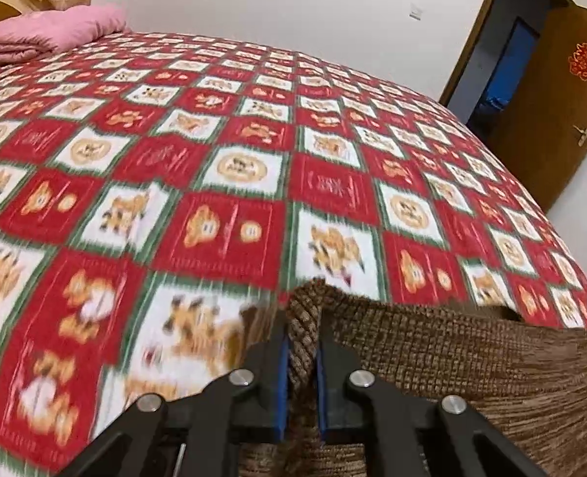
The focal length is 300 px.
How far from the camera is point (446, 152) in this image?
20.51 inches

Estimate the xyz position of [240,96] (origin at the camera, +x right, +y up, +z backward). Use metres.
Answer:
(-0.087, 0.232, -0.449)

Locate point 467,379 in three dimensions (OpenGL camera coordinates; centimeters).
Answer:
(11.7, -9.4, -16.3)

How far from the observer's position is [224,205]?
0.249 meters

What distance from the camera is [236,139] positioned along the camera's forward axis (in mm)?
334

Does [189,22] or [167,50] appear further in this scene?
[189,22]

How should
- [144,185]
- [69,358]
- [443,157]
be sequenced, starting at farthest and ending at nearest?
[443,157], [144,185], [69,358]

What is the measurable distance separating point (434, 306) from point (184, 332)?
0.191 m

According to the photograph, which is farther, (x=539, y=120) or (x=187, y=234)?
(x=539, y=120)

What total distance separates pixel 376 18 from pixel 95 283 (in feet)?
6.296

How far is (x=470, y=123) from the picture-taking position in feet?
6.979

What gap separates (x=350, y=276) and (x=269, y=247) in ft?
0.216

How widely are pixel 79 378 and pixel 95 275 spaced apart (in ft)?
0.238

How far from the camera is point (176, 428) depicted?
0.060m

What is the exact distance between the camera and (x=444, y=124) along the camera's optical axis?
680mm

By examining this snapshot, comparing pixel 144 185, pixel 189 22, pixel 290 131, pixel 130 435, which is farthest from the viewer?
pixel 189 22

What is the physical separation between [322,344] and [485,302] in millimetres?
233

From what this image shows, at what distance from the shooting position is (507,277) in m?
0.285

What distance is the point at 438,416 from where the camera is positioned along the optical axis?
0.061 m

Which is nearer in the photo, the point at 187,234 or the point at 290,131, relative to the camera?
the point at 187,234

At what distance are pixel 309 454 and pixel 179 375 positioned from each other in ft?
0.263

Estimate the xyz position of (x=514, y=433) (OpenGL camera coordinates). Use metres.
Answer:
(0.156, -0.137, -0.135)

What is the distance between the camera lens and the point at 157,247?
20.0 centimetres
